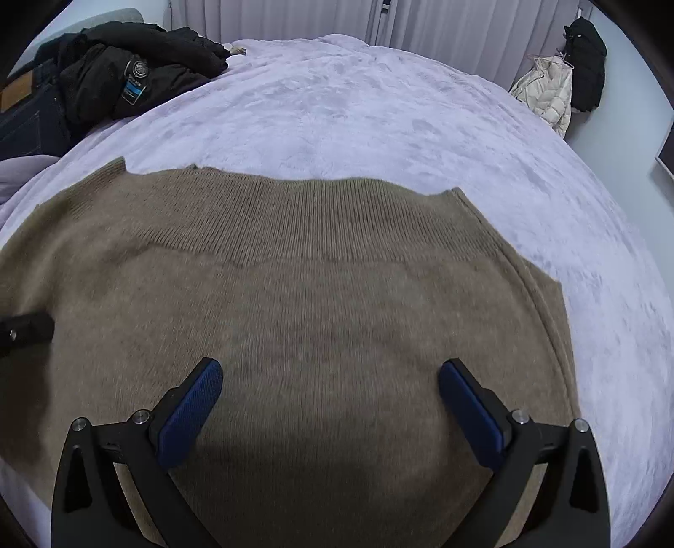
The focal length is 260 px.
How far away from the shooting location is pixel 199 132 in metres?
0.22

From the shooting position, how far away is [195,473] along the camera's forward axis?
0.249ft

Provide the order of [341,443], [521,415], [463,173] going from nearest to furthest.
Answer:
[521,415] → [341,443] → [463,173]

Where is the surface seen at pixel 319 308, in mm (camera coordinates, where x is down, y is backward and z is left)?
(10, -124, 5)

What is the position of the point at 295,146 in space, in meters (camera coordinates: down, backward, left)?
(-0.129, -0.210, 0.031)

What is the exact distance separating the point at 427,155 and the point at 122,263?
11.06 inches

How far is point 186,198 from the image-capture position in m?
0.16

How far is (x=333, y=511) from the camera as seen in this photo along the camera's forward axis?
73 millimetres

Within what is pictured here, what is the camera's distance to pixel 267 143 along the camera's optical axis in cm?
21.0

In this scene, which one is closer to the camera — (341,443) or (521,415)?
(521,415)

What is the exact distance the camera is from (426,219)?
16.7cm

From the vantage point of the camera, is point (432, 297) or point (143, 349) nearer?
point (143, 349)

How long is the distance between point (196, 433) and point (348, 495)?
0.06 meters

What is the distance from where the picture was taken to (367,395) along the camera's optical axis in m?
0.10

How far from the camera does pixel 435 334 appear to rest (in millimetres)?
119

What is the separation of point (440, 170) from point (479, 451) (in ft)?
0.77

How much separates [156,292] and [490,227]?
0.23 metres
